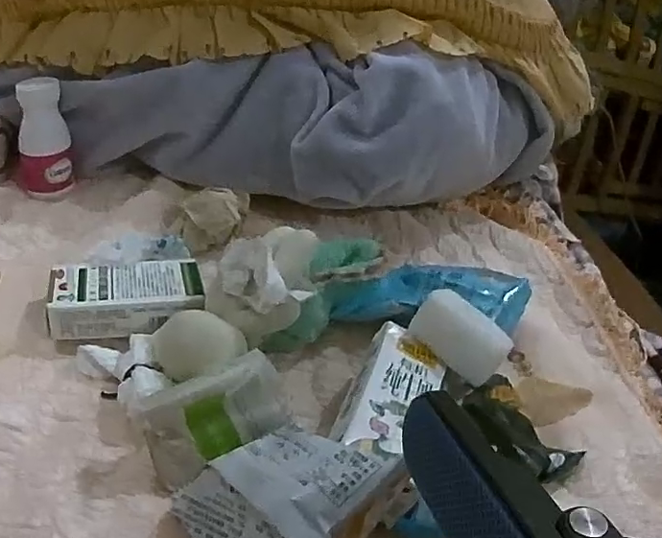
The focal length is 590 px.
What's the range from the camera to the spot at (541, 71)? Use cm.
about 53 cm
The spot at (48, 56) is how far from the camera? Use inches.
about 18 in
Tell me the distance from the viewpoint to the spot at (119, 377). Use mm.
about 328 mm
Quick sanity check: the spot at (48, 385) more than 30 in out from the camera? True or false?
false
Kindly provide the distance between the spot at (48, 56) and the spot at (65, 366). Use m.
about 0.30 m
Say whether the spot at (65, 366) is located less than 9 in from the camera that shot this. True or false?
false
